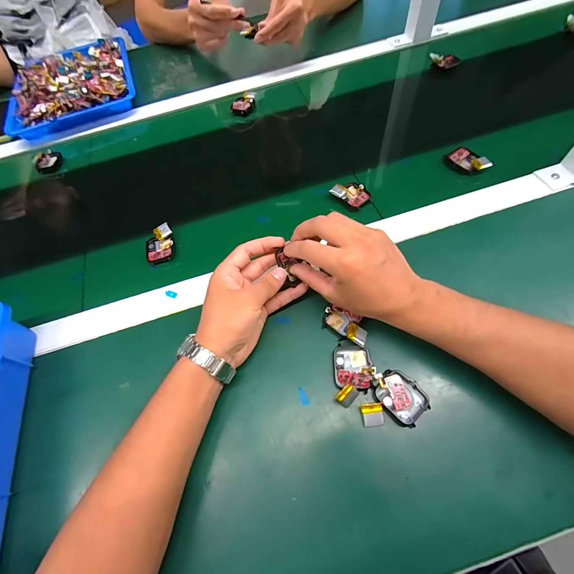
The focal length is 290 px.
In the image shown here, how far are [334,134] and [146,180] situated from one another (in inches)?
72.57

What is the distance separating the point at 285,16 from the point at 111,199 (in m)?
0.876

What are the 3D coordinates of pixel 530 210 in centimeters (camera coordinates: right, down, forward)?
(30.4, -9.6, 36.8)

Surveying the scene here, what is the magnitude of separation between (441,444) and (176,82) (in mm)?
763

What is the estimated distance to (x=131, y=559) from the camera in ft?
0.674

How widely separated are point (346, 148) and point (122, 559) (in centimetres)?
268.5

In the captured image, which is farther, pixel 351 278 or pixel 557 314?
pixel 557 314

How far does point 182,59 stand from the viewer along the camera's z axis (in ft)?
2.151

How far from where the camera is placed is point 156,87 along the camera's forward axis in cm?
60.8

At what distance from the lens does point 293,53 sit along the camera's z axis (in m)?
0.773

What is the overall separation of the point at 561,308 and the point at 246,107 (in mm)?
554

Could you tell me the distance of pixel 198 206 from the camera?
120.2 centimetres

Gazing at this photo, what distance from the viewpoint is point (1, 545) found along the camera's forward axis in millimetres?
260

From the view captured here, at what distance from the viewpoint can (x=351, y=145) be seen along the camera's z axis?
7.972 ft

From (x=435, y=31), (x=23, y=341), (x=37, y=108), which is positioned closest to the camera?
(x=23, y=341)

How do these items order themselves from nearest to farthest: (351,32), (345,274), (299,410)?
(345,274) → (299,410) → (351,32)

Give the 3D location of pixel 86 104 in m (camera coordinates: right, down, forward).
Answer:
(-0.372, -0.339, 0.547)

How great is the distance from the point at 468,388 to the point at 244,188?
1047mm

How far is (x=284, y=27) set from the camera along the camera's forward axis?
53.6 cm

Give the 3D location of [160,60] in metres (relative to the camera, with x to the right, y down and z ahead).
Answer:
(-0.284, -0.508, 0.660)

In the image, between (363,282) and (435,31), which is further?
(435,31)

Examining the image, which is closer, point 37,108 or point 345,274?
point 345,274

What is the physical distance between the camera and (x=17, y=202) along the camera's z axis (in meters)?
0.757
